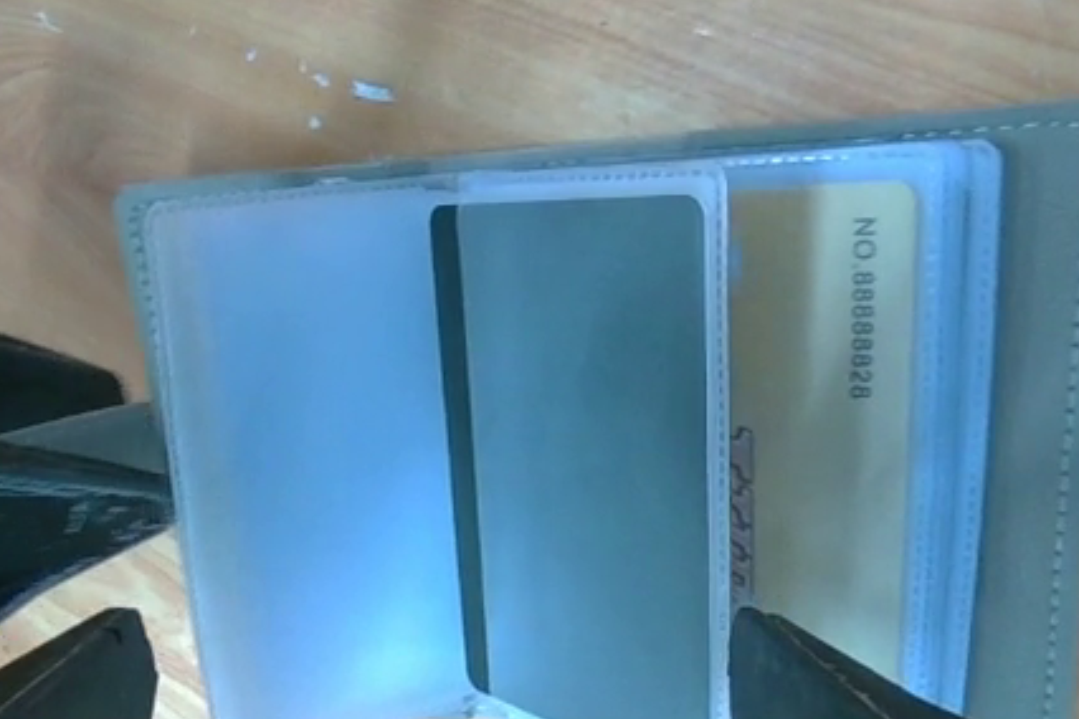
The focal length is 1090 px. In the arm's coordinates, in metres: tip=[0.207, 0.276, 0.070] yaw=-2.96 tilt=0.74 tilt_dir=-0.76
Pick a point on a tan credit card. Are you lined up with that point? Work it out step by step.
Tan credit card: at (824, 287)
Spot straight below the gripper: (520, 551)
Error right in the picture ≈ 0.045 m
Error up in the picture ≈ 0.046 m
Picture right, in the arm's axes = (cos(yaw), sin(yaw)) = (cos(-2.96), sin(-2.96)) = (-0.984, -0.181)
Picture up, in the arm's axes = (-sin(yaw), cos(yaw)) = (0.181, -0.984)
Move = error right × picture right + error up × picture up = 0.045 × (-0.984, -0.181) + 0.046 × (0.181, -0.984) = (-0.036, -0.053) m
Target = tip + move = (0.207, 0.276) + (-0.036, -0.053) = (0.171, 0.223) m
Length of the move = √((-0.036)² + (-0.053)²) = 0.064 m
Lined up (within 0.02 m)? 0.064 ≥ 0.02, so no
